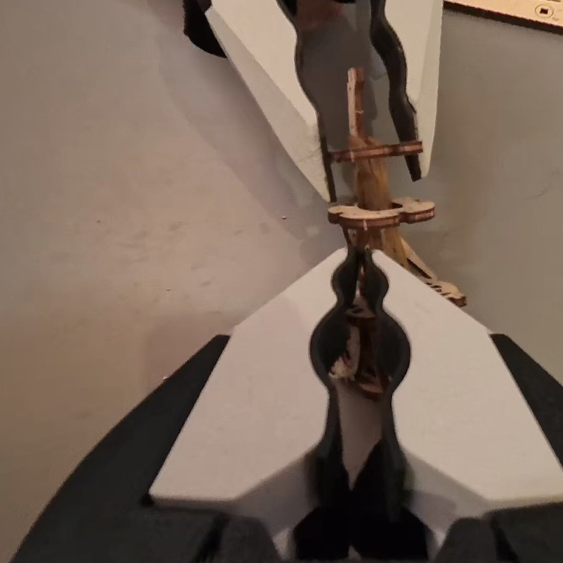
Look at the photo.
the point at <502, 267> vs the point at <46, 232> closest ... point at <502, 267>
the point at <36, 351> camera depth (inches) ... 8
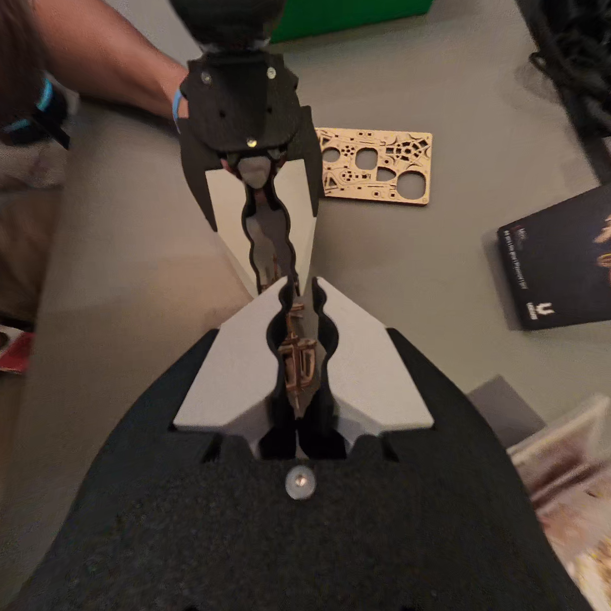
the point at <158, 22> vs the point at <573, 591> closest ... point at <573, 591>
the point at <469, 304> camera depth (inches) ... 9
